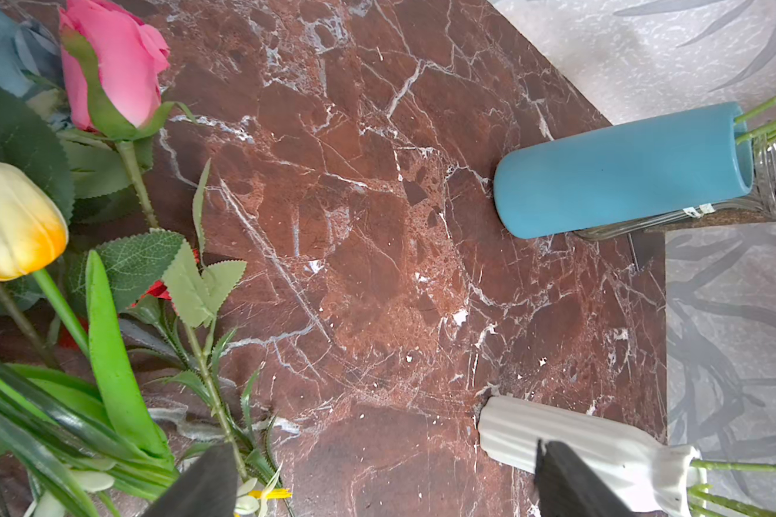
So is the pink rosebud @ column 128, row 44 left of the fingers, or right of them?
Left
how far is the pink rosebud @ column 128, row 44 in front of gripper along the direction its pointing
13.7 cm
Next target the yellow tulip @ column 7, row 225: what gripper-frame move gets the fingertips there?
Left by 14.6 cm, up by 2.4 cm, forward by 7.5 cm
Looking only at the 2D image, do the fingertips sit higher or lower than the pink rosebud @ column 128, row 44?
Lower
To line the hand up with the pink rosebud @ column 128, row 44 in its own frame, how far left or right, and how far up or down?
Left by 11.8 cm, up by 8.1 cm
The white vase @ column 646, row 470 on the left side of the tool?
No
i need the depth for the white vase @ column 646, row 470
29.9 cm
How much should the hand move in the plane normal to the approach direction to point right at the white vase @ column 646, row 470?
Right by 19.7 cm, down by 19.4 cm
